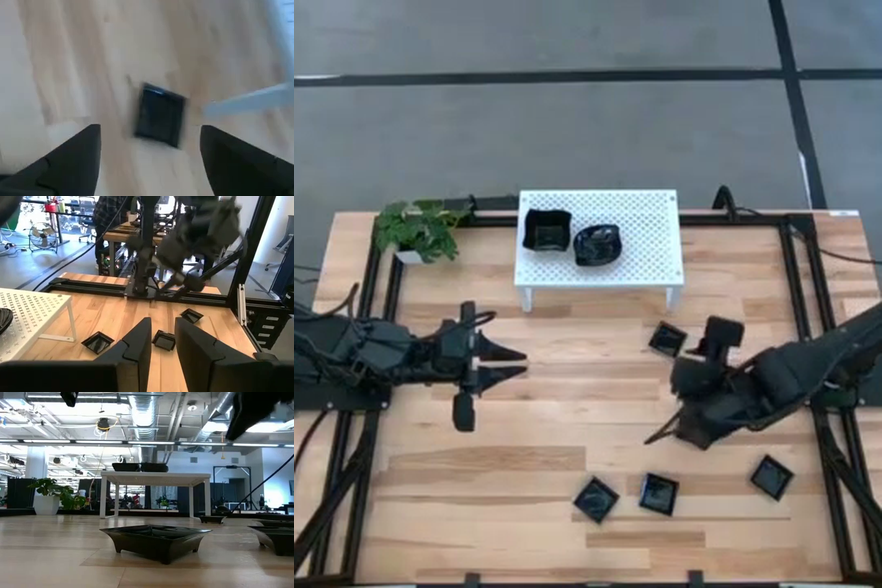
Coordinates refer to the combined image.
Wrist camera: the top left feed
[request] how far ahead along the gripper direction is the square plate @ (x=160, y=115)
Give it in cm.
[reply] 18 cm
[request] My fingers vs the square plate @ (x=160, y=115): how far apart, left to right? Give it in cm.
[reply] right 3 cm
